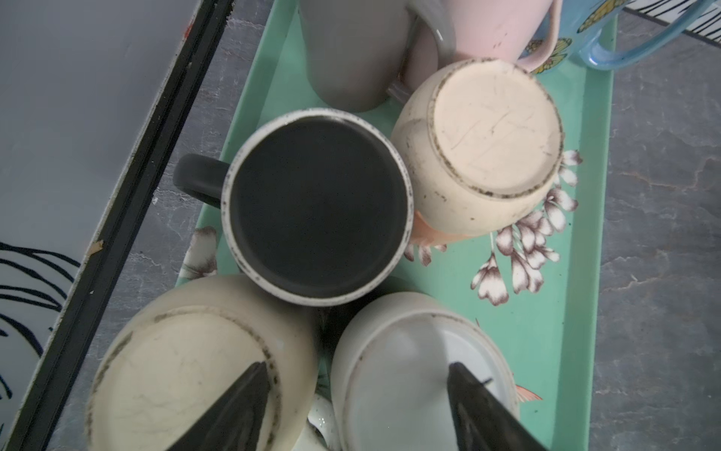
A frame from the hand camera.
- If the cream mug @ column 183, row 375 is to end up where the cream-and-orange mug @ column 496, row 129 is now, must it go right or left in the camera view? Answer in JSON.
- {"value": "right"}
- If you scanned the image starting at its left edge, which would you reach last, the cream mug @ column 183, row 375 or the black mug @ column 316, row 203? Answer in JSON.
- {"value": "the black mug"}
- For a person facing the camera, which one is on their left, the cream-and-orange mug @ column 496, row 129 or the black mug @ column 316, row 203? Answer in JSON.
- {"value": "the cream-and-orange mug"}
